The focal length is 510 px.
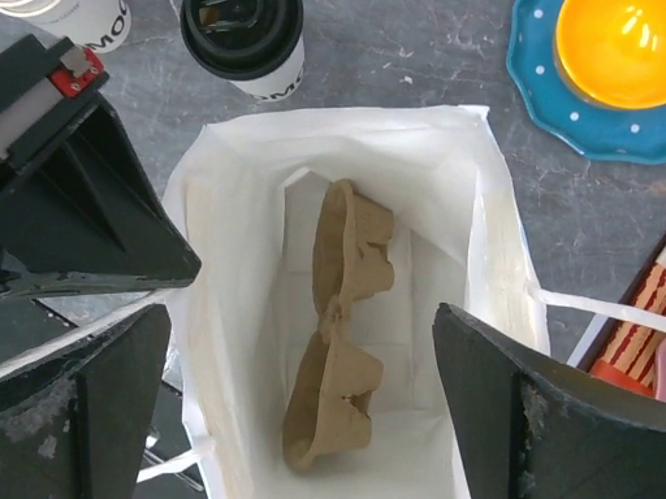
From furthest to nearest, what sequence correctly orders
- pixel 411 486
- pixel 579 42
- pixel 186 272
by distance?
pixel 579 42, pixel 411 486, pixel 186 272

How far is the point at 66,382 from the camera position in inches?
3.46

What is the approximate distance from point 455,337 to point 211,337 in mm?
125

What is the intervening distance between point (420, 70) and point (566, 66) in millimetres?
124

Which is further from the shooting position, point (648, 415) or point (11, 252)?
point (11, 252)

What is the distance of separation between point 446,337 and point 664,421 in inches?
2.93

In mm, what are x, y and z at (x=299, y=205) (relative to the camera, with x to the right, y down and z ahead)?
(-30, -40, 462)

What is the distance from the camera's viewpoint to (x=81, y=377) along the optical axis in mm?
92

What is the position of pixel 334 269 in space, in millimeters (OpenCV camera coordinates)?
(1, 16, 418)

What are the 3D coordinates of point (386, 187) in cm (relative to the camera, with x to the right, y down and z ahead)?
(3.8, -4.3, 36.0)

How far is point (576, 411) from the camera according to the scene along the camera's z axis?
76 millimetres

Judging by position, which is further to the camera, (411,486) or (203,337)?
(411,486)

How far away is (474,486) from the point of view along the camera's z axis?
0.395 ft

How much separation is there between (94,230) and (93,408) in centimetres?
8.6

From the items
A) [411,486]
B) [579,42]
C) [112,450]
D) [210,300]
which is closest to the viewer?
[112,450]

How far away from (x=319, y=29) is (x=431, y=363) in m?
0.317

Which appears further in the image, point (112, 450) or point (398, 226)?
point (398, 226)

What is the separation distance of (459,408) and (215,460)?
0.117 meters

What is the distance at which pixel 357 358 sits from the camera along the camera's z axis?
35.7 centimetres

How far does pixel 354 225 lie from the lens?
0.363 meters

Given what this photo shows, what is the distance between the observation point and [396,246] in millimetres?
455

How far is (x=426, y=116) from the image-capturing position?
229mm

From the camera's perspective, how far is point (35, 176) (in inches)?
5.92
